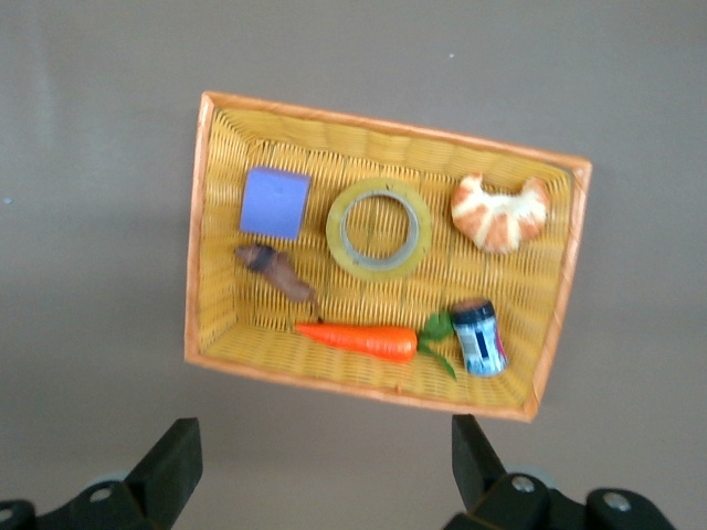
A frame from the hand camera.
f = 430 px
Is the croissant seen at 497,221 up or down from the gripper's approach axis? To aim directly at the croissant seen at 497,221, the end effector must shift, in its own frame, up.
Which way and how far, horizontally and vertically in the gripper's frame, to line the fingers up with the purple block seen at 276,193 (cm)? Shift 6.5 centimetres to the left and 10.1 centimetres up.
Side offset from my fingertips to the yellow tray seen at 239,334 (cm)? My estimate is 12.1 centimetres to the left.
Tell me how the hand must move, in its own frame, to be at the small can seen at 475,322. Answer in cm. Measured from the fingertips in gripper coordinates, the small can seen at 475,322 lies 14.4 centimetres to the right, 3.7 centimetres down and 29.9 centimetres forward.
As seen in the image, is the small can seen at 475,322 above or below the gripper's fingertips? In the image, the small can seen at 475,322 is above the gripper's fingertips.
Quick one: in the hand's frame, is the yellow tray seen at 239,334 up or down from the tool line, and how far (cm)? In the gripper frame, the vertical correction needed to align with the yellow tray seen at 239,334 is 5.6 centimetres down.
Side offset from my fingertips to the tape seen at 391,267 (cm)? My estimate is 5.1 centimetres to the right.
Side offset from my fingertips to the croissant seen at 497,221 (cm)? My estimate is 16.0 centimetres to the right.
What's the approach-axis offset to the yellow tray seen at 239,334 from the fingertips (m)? That'd be 0.328 metres.
